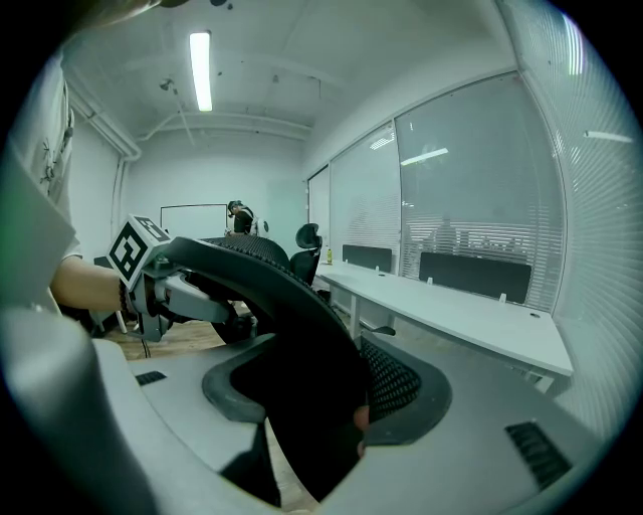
Prompt: Determine whether the spot at column 346, row 269 is positioned at a distance of less than 1 m from the camera.
Response: no

Prompt: Tell which is farther away: the spot at column 387, row 263 or the spot at column 230, row 137. Reply in plain English.
Response: The spot at column 230, row 137 is the farther one.

Prompt: Please estimate how far the spot at column 230, row 137 lies from the spot at column 418, row 158. Reply in plain English.
Response: 3.50 m or so.

Prompt: If I drew a straight line from the spot at column 283, row 179 to the spot at column 346, row 269, how long would it be? Reply in plain English.
Response: I'd say 2.48 m.

Prompt: What's the distance to the spot at column 418, row 158 from the camera position? Reply in plain English.
Response: Looks like 1.07 m.

